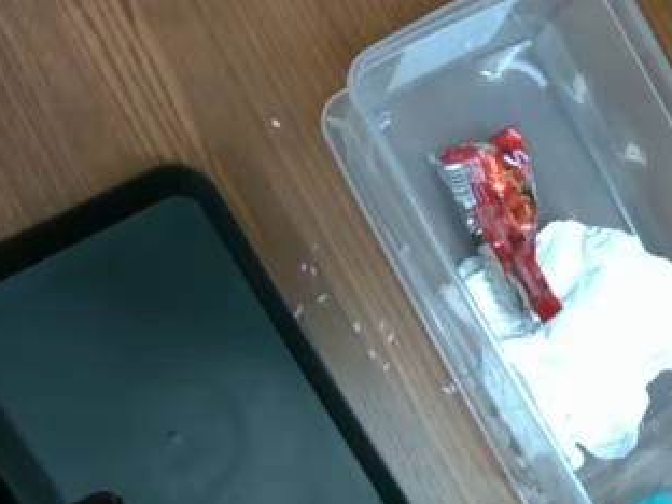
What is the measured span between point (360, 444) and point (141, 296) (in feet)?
0.525

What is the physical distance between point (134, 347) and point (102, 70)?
0.549 feet

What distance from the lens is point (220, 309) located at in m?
0.444

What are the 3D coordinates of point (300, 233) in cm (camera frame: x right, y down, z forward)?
(-2.0, -1.1, 46.1)

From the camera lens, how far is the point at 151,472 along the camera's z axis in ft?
1.401

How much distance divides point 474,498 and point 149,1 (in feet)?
1.242

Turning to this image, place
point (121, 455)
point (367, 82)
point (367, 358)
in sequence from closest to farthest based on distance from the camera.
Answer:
1. point (367, 82)
2. point (121, 455)
3. point (367, 358)

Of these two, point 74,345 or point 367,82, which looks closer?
point 367,82

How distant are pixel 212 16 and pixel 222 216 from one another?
0.423 ft

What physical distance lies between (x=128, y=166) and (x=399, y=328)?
0.192 m

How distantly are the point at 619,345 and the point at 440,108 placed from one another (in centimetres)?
20.2

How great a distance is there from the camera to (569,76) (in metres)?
0.489

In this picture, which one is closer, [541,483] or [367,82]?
[367,82]

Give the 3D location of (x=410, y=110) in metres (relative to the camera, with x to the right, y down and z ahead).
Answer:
(0.051, -0.095, 0.476)

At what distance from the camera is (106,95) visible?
455 millimetres

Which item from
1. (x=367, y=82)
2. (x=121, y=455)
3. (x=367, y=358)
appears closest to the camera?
(x=367, y=82)

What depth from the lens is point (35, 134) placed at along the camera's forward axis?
44.6 centimetres

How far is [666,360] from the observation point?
17.50 inches

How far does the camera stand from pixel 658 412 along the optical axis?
475 millimetres

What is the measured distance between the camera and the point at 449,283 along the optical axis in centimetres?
41.8

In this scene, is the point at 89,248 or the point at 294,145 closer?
the point at 89,248

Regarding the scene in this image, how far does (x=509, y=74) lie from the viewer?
0.491 metres

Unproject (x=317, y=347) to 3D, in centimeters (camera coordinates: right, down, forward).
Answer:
(-1.0, 6.1, 45.3)
